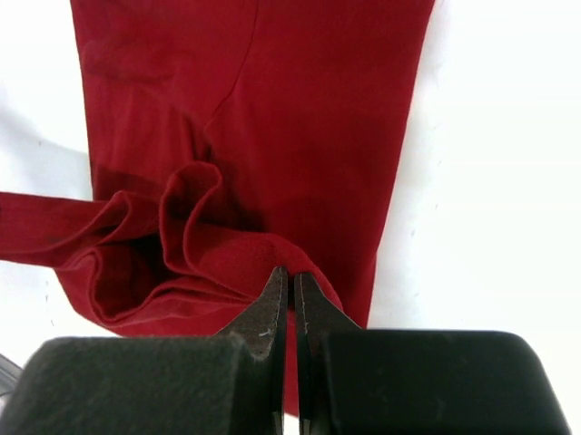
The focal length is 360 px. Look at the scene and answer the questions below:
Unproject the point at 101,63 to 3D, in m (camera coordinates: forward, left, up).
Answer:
(0.243, 0.128, 0.105)

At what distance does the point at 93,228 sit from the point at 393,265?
0.585 ft

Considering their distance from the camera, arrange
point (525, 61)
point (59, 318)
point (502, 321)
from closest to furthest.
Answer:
point (525, 61) < point (502, 321) < point (59, 318)

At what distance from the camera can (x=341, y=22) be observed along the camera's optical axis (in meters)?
0.170

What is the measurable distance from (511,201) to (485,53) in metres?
0.071

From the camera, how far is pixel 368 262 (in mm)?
204

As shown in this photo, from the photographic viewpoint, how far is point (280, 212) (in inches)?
8.27

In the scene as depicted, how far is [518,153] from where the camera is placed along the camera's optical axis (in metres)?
0.165

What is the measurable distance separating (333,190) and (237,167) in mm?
60

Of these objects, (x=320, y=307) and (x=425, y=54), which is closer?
(x=320, y=307)

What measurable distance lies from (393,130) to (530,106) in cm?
6.1

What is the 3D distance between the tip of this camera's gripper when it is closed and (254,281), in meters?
0.018

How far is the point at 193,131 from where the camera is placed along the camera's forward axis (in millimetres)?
225

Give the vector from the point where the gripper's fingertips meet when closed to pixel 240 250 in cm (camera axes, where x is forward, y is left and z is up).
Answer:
(2.4, 2.2, 0.7)

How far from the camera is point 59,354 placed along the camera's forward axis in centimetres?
3.3

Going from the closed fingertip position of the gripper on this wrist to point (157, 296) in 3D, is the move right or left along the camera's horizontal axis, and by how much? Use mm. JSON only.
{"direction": "left", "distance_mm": 69}

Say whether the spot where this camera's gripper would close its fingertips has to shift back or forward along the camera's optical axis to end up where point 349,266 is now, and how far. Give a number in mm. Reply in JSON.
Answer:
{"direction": "forward", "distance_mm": 57}

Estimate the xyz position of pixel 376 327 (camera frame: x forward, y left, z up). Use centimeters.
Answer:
(22.3, -5.5, -7.0)

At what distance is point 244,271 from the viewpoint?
16.4 centimetres

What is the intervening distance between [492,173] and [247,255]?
4.95 inches

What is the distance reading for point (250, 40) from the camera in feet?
0.628

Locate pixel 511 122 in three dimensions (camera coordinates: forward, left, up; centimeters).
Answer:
(16.3, -10.4, 4.4)

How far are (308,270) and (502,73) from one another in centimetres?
12.5

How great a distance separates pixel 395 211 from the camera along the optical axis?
19.7cm

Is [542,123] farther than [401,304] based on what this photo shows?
No

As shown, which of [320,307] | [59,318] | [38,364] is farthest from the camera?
[59,318]

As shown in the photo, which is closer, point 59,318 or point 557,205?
point 557,205
